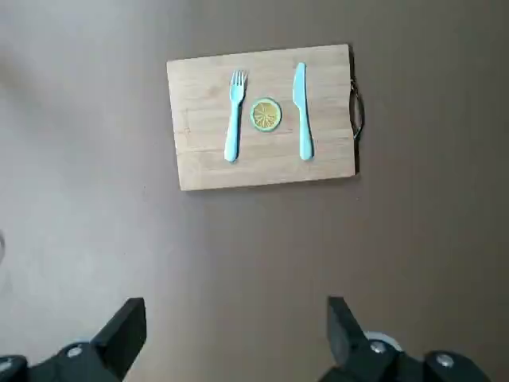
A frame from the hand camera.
In the photo, does the rectangular wooden cutting board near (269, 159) appear to the left of the hand?
No
How far away from the viewer does the rectangular wooden cutting board sit? Use m.
Approximately 0.580 m
In the gripper's camera frame: up or down to point at the rectangular wooden cutting board?
Up
